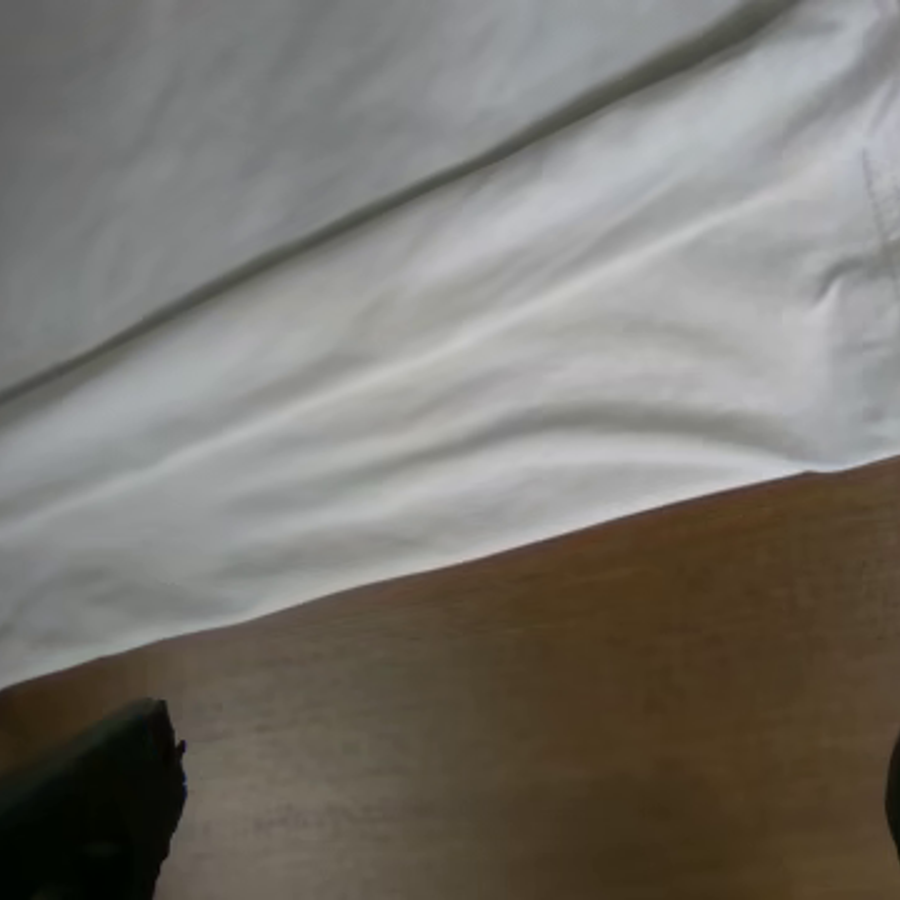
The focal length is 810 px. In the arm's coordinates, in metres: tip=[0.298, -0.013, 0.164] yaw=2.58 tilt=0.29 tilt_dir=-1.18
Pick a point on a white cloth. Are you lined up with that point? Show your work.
White cloth: pixel (728, 296)
Where the gripper would land: (669, 419)
Offset right in the picture ≈ 0.017 m
Offset up in the picture ≈ 0.039 m
Picture right, in the arm's axes = (cos(yaw), sin(yaw)) = (cos(2.58), sin(2.58)) = (-0.846, 0.533)
Picture up, in the arm's axes = (-sin(yaw), cos(yaw)) = (-0.533, -0.846)
Move = offset right × picture right + offset up × picture up = 0.017 × (-0.846, 0.533) + 0.039 × (-0.533, -0.846) = (-0.035, -0.024) m
Goal = tip + move = (0.298, -0.013) + (-0.035, -0.024) = (0.263, -0.037) m
Distance to move = √((-0.035)² + (-0.024)²) = 0.042 m
Lined up (within 0.02 m)? 0.042 ≥ 0.02, so no
